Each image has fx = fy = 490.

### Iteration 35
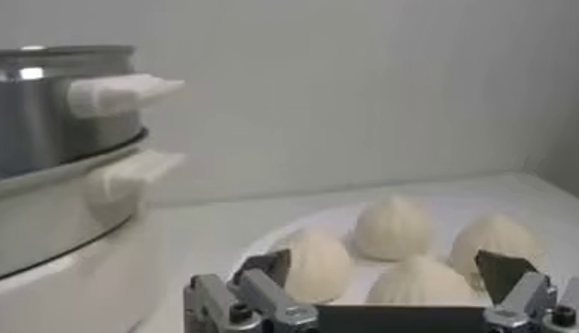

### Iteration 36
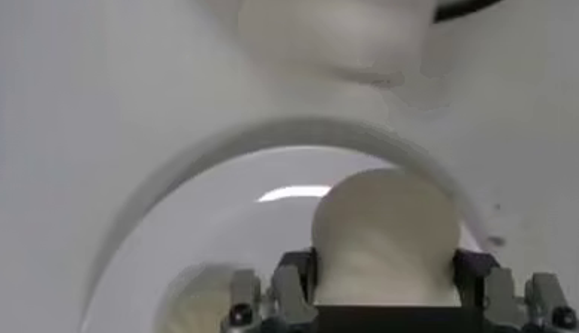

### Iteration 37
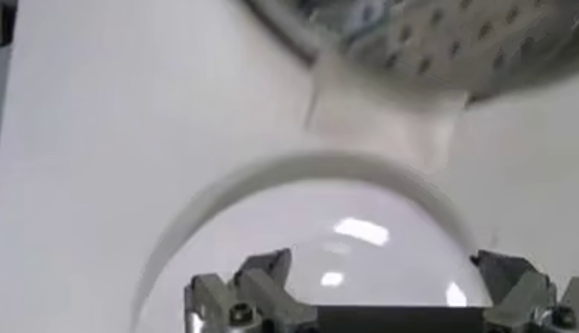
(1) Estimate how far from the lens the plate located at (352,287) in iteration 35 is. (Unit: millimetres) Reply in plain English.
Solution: Around 448 millimeters.

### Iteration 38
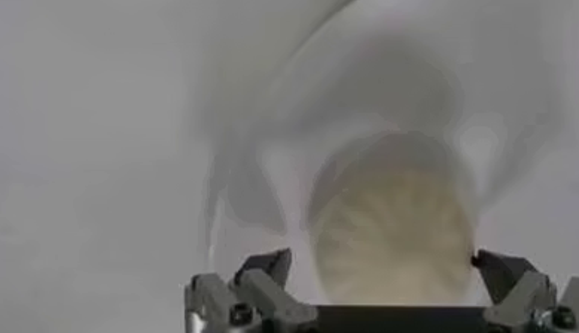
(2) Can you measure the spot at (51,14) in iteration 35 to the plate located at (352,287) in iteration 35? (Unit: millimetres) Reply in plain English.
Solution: About 499 millimeters, straight-line.
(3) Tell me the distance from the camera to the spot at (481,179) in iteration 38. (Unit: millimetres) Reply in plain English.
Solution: It's about 248 millimeters away.
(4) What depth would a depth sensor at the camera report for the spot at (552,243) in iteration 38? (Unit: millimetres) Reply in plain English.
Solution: 249 millimeters or so.
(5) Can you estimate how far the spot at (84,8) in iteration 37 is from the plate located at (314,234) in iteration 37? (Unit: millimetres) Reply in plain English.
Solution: Best guess: 273 millimeters.
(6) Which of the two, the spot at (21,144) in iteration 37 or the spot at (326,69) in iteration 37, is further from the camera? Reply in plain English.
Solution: The spot at (21,144) in iteration 37, I'd say.
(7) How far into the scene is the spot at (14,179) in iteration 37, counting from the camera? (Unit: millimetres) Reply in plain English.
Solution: 429 millimeters, roughly.
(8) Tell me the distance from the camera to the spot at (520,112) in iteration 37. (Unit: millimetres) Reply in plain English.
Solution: About 459 millimeters.
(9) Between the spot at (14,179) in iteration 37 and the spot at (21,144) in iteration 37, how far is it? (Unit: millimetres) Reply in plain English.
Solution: I'd say 28 millimeters.
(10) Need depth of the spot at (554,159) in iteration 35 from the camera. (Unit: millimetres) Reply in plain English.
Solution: The spot at (554,159) in iteration 35 sits about 719 millimeters away.
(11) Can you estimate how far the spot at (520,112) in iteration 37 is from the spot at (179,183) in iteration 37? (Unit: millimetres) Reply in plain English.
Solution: 331 millimeters or so.
